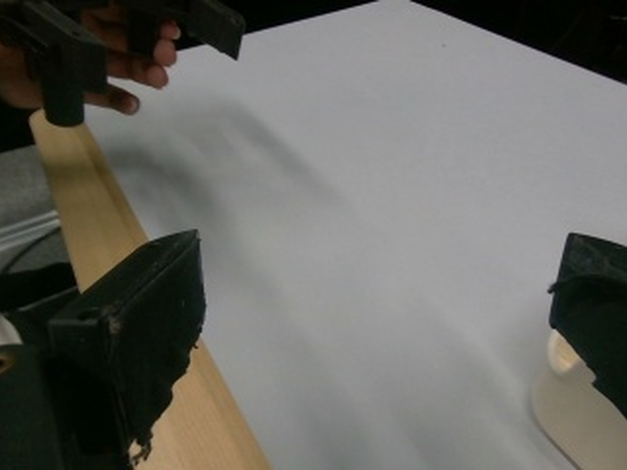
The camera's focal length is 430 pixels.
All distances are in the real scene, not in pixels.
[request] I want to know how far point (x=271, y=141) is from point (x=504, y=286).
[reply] 23.8cm.
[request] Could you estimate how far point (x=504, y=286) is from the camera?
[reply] 26.5cm.
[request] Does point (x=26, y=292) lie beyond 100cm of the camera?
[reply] No.
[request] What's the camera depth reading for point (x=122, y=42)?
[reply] 27.1cm.
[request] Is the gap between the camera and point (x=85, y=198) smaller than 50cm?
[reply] Yes.
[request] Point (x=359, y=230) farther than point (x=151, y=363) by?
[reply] 23.6cm.
